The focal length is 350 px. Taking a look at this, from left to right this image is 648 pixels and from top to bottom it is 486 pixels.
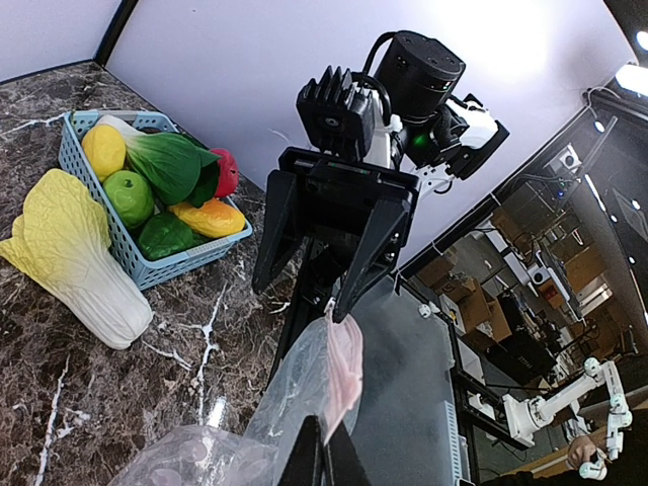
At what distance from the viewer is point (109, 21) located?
63.9 centimetres

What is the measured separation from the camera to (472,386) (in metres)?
0.83

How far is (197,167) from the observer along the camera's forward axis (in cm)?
40.4

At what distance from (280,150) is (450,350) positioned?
714mm

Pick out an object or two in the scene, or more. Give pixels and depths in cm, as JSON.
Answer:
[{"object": "napa cabbage", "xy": [71, 258], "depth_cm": 29.8}, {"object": "green leafy vegetable", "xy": [167, 162], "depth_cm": 40.9}, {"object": "lemon", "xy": [103, 150], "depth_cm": 38.4}]

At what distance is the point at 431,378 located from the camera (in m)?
0.76

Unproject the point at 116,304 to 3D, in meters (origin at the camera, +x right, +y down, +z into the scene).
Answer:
(-0.203, 0.061, 0.314)

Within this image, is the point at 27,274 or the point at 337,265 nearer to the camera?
the point at 27,274

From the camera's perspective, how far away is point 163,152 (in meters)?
0.41

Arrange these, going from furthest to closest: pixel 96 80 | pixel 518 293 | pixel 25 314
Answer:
1. pixel 518 293
2. pixel 96 80
3. pixel 25 314

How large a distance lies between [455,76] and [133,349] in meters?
0.43

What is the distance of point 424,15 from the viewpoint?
599 mm

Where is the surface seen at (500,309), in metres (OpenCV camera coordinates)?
(1.942, 0.678, 3.242)

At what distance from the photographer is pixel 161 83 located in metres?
0.75

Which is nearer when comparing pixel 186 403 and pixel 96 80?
pixel 186 403

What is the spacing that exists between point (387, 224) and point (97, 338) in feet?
1.14

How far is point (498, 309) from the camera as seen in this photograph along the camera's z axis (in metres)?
3.24

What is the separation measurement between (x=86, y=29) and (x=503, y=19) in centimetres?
94.1
